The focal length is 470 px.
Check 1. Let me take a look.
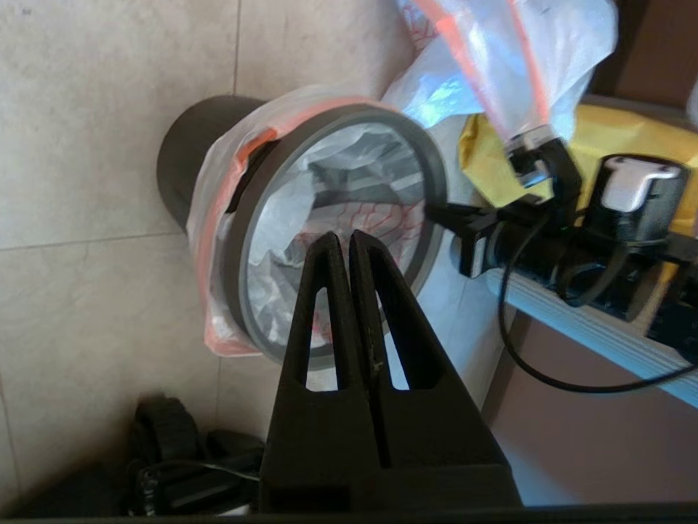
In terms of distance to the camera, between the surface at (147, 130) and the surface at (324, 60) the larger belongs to the surface at (324, 60).
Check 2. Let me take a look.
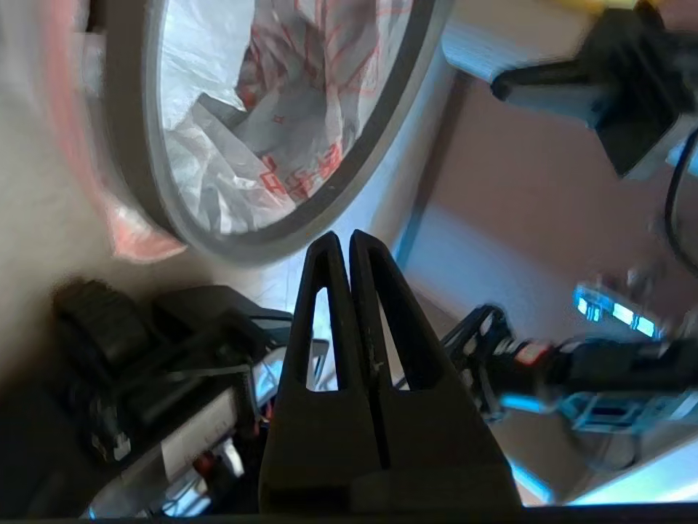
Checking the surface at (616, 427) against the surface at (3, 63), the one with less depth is the surface at (3, 63).
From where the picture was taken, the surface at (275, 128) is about 0.35 m away.
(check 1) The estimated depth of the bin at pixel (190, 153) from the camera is 0.50 m.
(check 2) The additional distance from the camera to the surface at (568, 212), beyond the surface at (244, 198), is 0.87 m.
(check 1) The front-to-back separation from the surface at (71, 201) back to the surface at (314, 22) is 0.10 m.
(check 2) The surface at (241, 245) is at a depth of 0.28 m.
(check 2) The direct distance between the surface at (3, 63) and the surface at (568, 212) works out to 1.14 m.
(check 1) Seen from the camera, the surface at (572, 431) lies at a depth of 1.25 m.
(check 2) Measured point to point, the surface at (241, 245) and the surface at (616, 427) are 0.46 m apart.
